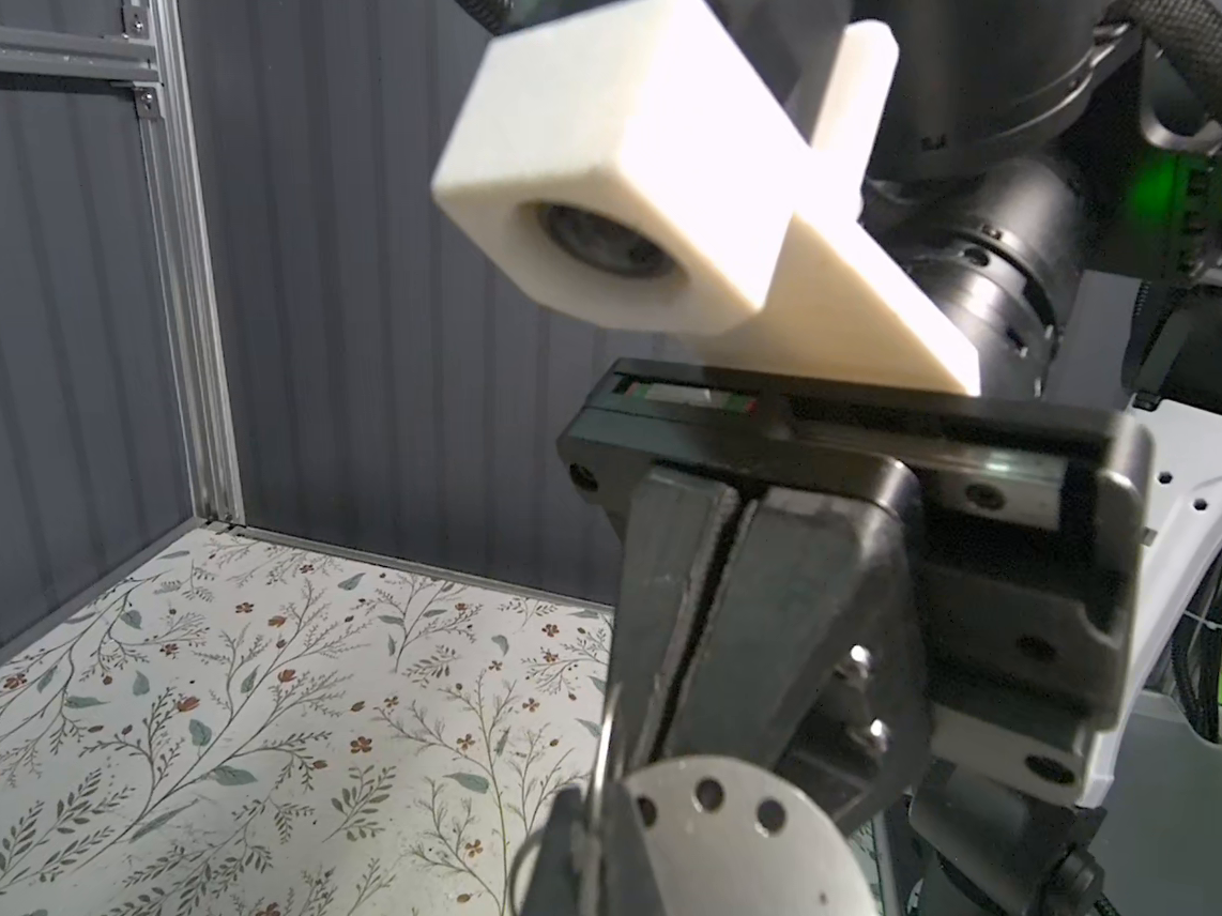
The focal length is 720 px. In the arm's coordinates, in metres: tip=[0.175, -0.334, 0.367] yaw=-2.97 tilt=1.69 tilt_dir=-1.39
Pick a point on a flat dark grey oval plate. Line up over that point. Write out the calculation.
Flat dark grey oval plate: at (738, 884)
Spot straight below the gripper: (588, 820)
Error right in the picture: about 0.020 m
Error up in the picture: about -0.003 m
Picture right, in the arm's axes = (cos(yaw), sin(yaw)) = (cos(-2.97), sin(-2.97)) = (-0.985, -0.171)
Picture up, in the arm's axes = (-sin(yaw), cos(yaw)) = (0.171, -0.985)
Move = error right * picture right + error up * picture up = 0.020 * (-0.985, -0.171) + (-0.003) * (0.171, -0.985) = (-0.020, 0.000) m
New position = tip + move = (0.175, -0.334) + (-0.020, 0.000) = (0.155, -0.334) m
Length of the move = sqrt((-0.020)^2 + 0.000^2) = 0.02000 m
Lined up already (within 0.02 m)? 0.02000 >= 0.02, so no
